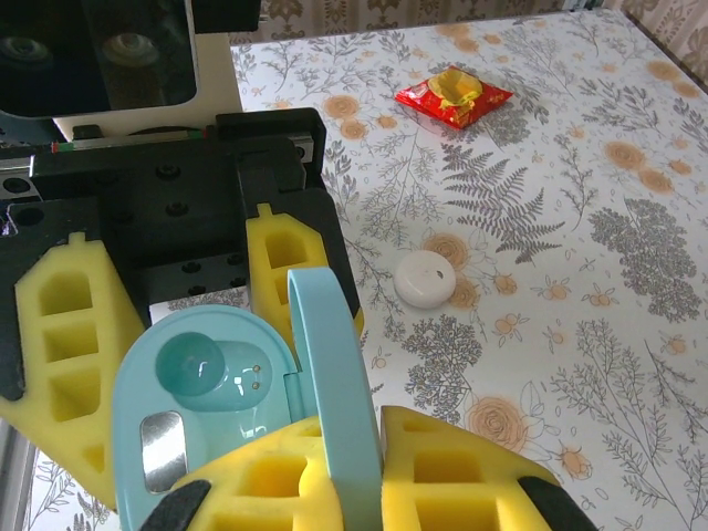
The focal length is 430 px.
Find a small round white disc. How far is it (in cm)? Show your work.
Location: (426, 278)
Endpoints: (402, 257), (446, 301)
Apparent size = sqrt((446 - 402)^2 + (301 - 257)^2) = 62 px
Physical size ≈ 5.0 cm
Depth = focal length * physical size / apparent size = 430 * 5.0 / 62 = 34.7 cm
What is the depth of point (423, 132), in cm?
46.2
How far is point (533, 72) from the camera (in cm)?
52.5
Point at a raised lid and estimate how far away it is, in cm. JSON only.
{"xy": [332, 365], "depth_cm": 6.8}
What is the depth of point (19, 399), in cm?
9.1
